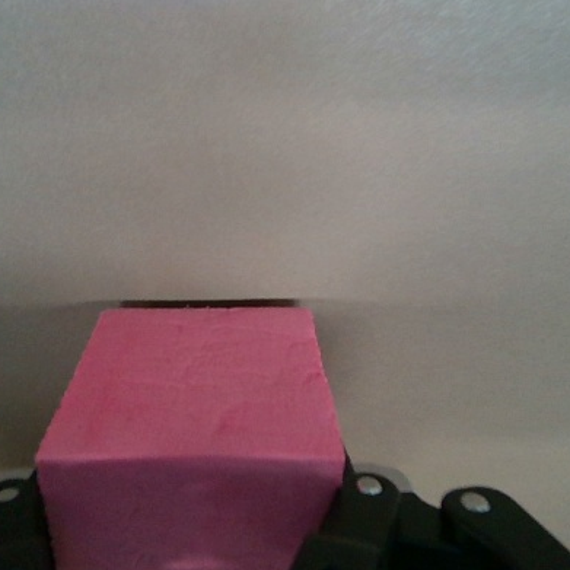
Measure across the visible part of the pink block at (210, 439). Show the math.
Real size ≈ 5.8 cm
Opposite edges: (44, 439), (340, 439)
Apparent size = 340 - 44 = 296 px
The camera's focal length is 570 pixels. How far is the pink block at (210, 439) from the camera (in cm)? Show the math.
Distance = focal length × real size / apparent size = 570 × 5.8 / 296 = 11.2 cm
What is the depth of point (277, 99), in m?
0.144
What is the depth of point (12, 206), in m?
0.156
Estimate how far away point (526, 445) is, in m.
0.186
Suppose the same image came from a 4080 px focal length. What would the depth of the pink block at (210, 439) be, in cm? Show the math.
Distance = focal length × real size / apparent size = 4080 × 5.8 / 296 = 79.9 cm
